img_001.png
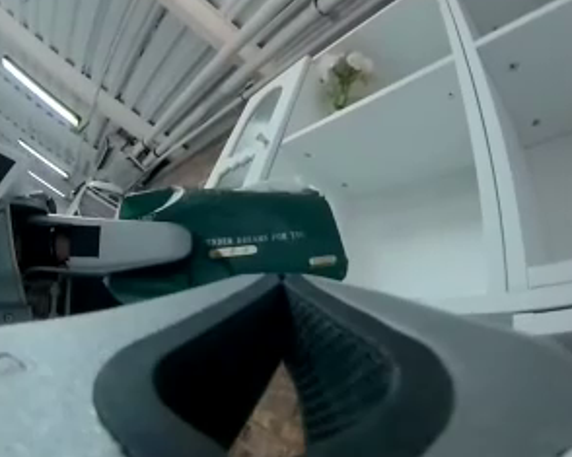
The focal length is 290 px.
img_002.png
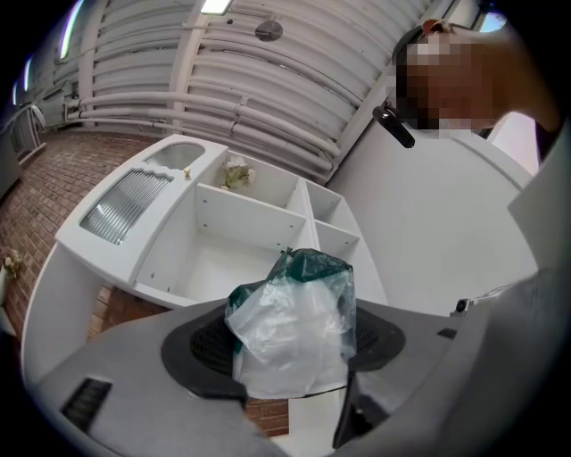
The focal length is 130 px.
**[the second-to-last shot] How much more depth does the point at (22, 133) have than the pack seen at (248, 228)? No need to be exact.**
The gap is 426 cm.

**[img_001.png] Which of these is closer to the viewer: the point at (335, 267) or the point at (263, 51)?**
The point at (335, 267) is closest.

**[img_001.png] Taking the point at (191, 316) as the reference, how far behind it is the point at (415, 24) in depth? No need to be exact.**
Around 45 cm, I think.

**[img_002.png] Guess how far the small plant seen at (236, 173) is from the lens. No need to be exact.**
It's roughly 54 cm from the lens.

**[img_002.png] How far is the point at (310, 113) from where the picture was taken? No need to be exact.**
Close to 120 cm.

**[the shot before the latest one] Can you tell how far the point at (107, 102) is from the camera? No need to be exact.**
Depth: 291 cm.

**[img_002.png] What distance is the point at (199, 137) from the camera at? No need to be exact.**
101 cm.

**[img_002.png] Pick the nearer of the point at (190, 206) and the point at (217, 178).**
The closer one is the point at (190, 206).

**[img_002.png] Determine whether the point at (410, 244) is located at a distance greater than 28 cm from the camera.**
yep

